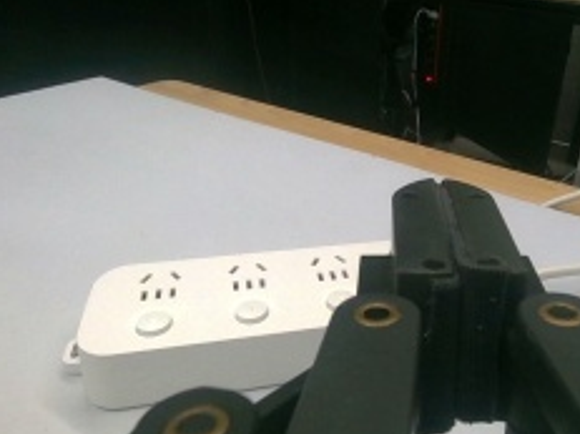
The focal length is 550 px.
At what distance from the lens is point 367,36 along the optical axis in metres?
1.593

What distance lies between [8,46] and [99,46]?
17.5 cm

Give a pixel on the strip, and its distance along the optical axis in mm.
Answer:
(227, 307), 263 mm

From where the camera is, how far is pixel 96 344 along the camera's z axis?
0.244 meters

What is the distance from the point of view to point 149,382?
0.248m

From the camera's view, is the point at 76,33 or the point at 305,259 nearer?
the point at 305,259

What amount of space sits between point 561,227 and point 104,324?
12.28 inches

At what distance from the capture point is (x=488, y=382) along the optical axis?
0.251ft

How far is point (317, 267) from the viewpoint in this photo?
29.0 centimetres

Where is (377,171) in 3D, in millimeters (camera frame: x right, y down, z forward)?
(77, -39, 470)

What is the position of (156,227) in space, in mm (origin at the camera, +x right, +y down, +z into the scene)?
(-88, 6, 392)

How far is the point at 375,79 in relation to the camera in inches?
65.51

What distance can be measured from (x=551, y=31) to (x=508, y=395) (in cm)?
204.6

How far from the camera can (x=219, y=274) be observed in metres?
0.287

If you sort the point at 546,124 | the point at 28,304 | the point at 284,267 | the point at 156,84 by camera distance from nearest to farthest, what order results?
the point at 284,267
the point at 28,304
the point at 156,84
the point at 546,124

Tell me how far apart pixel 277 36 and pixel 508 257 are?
159.1cm

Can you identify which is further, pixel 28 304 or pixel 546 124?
pixel 546 124

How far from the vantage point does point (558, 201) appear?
438 mm
